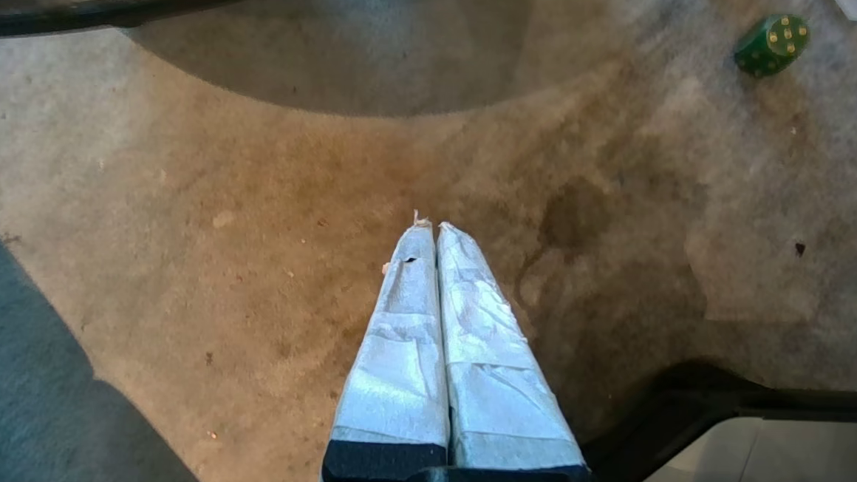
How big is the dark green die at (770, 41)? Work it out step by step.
Actual size ~ 5.8 cm
Endpoints: (755, 25), (790, 63)
Size in pixels = sqrt((790 - 755)**2 + (63 - 25)**2) = 52 px
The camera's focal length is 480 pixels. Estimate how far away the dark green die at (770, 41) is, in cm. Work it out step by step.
Depth = focal length * actual size / size in pixels = 480 * 5.8 / 52 = 53.5 cm
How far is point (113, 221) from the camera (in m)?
0.61
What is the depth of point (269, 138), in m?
0.60
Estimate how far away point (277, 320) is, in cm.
60.1
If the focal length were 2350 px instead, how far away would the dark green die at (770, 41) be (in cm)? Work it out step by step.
Depth = focal length * actual size / size in pixels = 2350 * 5.8 / 52 = 262.1 cm
